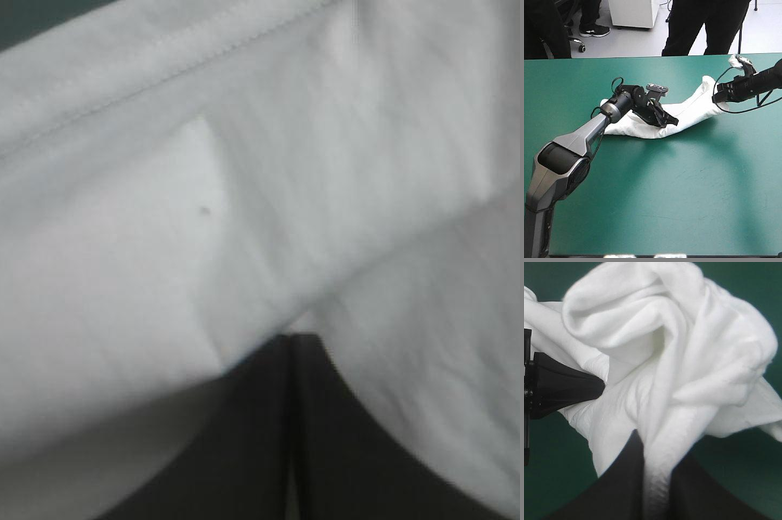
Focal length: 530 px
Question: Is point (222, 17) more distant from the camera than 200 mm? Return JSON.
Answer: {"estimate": false}

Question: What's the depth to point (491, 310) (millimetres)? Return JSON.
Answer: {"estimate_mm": 125}

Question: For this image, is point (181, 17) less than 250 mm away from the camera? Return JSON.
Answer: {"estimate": true}

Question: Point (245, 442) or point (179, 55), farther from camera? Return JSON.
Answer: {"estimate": "point (179, 55)"}

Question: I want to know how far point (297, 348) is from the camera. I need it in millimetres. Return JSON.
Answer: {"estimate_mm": 108}

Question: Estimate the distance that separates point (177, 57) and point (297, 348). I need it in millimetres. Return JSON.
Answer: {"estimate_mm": 66}

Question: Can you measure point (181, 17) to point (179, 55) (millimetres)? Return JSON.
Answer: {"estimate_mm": 8}

